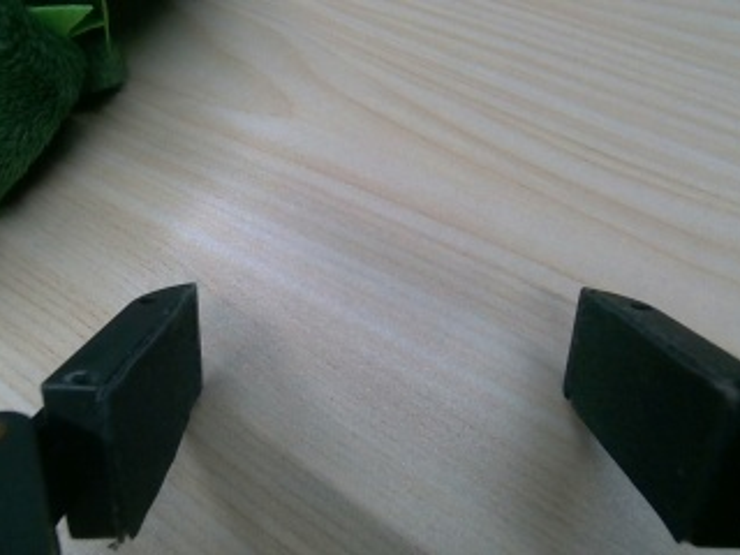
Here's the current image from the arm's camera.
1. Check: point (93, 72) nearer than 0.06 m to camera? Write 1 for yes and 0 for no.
0
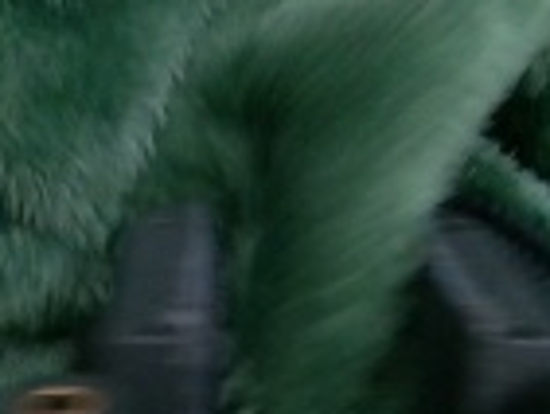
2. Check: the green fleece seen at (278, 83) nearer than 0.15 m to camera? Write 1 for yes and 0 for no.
1
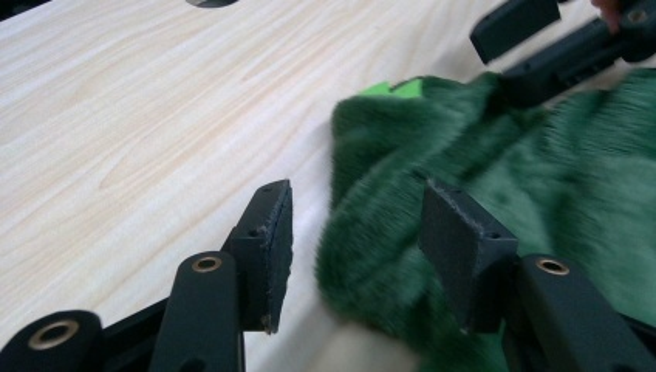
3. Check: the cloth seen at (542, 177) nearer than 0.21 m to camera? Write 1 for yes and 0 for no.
1
